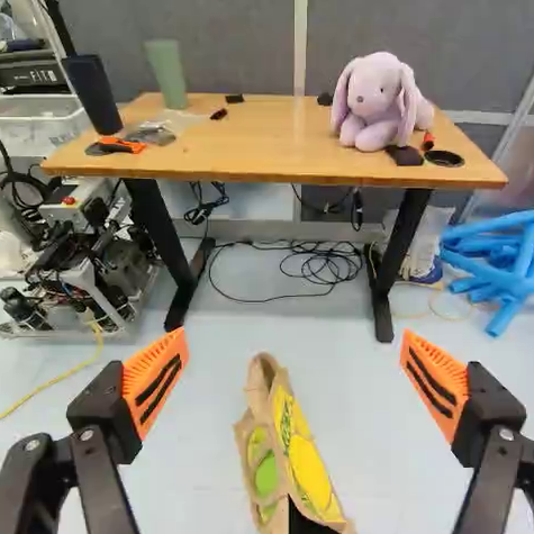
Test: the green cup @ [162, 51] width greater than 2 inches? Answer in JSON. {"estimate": true}
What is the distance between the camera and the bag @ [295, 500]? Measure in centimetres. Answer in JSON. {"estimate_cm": 52.8}
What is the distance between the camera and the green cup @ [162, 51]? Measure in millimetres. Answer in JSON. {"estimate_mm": 742}
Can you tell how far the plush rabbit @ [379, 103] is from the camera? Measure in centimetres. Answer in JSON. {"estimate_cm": 59.3}
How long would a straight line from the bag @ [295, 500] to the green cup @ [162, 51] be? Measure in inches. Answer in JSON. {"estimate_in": 45.6}
